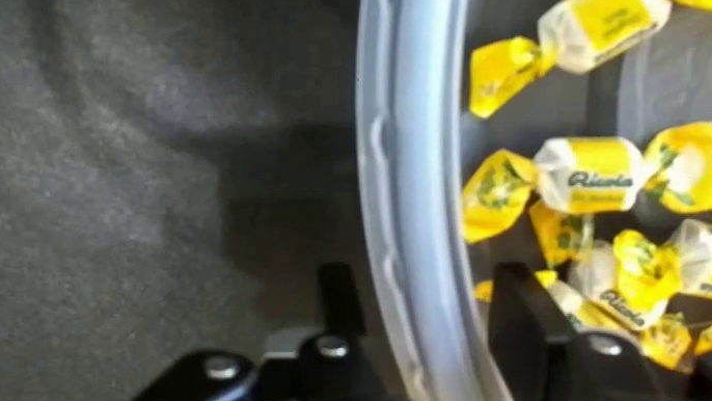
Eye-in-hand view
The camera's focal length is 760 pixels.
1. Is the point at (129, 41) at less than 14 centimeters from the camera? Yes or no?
no
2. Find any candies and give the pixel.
(591, 172)
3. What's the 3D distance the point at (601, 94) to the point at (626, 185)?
2.3 centimeters
